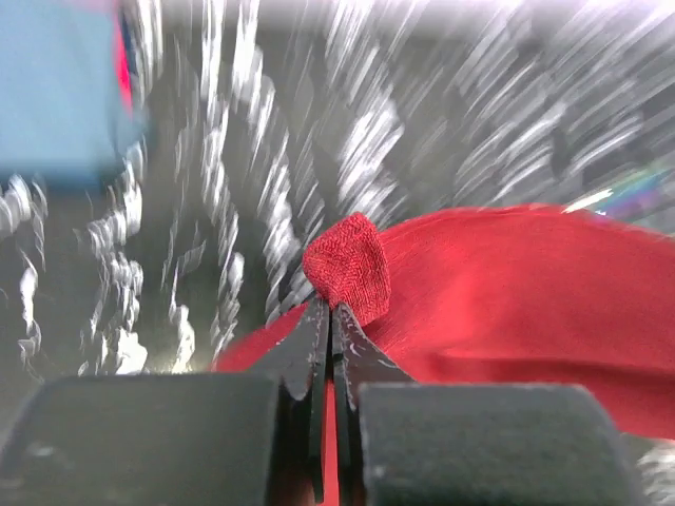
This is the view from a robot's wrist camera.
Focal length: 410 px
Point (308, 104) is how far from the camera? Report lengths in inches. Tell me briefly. The camera is separated from point (308, 104) by 18.1 inches.
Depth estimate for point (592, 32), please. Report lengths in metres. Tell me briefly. Point (592, 32) lies at roughly 0.545 metres from the camera.
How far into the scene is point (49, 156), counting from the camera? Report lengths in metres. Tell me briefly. The estimated depth of point (49, 156) from the camera is 0.369 metres.
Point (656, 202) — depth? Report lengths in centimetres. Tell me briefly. From where the picture was taken, point (656, 202) is about 52.1 centimetres away.
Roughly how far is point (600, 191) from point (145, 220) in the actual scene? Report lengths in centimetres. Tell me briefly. The direct distance between point (600, 191) and point (145, 220) works out to 53.3 centimetres.
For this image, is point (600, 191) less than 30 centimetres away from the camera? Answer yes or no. no
